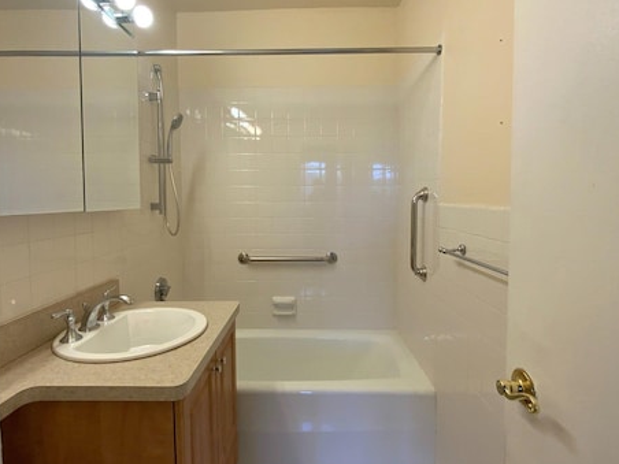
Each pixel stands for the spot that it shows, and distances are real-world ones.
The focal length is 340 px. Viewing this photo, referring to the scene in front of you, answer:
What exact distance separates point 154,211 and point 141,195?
0.60 feet

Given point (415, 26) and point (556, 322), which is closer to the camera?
point (556, 322)

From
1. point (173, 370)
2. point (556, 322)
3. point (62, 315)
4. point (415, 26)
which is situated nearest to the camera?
point (556, 322)

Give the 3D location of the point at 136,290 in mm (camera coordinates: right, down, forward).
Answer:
(-903, 302, 1758)

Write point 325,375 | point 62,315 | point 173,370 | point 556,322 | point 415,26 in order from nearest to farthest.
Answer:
point 556,322 < point 173,370 < point 62,315 < point 415,26 < point 325,375

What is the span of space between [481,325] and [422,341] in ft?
2.31

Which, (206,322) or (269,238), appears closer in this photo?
(206,322)

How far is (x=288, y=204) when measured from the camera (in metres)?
2.38

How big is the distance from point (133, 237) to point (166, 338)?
2.11ft

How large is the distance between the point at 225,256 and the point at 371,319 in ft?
3.71

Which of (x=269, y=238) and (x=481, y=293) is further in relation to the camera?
(x=269, y=238)

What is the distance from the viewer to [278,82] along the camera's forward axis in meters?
2.30

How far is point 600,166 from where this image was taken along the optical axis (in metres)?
0.48

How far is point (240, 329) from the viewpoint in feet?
7.98

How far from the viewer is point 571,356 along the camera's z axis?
0.55 m

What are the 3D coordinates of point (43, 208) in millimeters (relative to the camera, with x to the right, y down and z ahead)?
(-897, -80, 1117)

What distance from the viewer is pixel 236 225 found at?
2.40 metres

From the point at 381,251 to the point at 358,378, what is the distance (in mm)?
860

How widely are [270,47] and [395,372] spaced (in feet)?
7.45

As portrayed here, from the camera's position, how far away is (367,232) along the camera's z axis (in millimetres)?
2399

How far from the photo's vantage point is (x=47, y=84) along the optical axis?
114cm

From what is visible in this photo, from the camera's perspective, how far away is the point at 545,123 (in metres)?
0.59

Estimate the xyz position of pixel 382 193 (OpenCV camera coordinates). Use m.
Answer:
(0.51, -0.27, 2.38)
